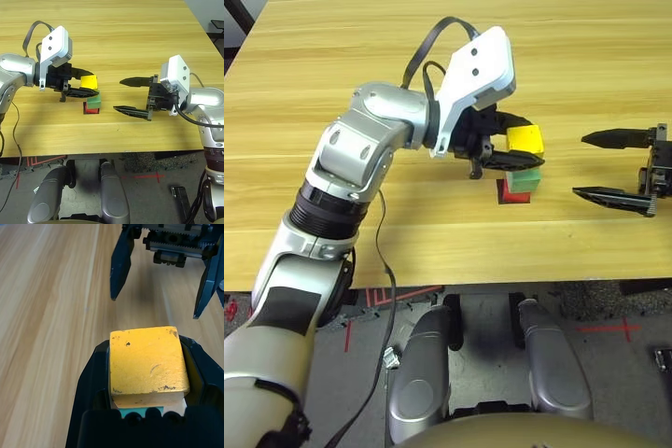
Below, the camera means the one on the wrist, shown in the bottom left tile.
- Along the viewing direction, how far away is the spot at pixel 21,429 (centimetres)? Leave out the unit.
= 22.7
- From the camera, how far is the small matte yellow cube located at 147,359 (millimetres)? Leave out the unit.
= 101
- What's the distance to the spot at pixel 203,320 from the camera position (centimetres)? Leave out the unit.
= 27.7
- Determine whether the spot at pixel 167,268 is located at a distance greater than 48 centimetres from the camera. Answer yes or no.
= no
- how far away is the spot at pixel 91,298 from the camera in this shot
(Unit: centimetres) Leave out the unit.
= 33.3
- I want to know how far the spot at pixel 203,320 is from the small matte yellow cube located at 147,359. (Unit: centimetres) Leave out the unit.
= 21.7
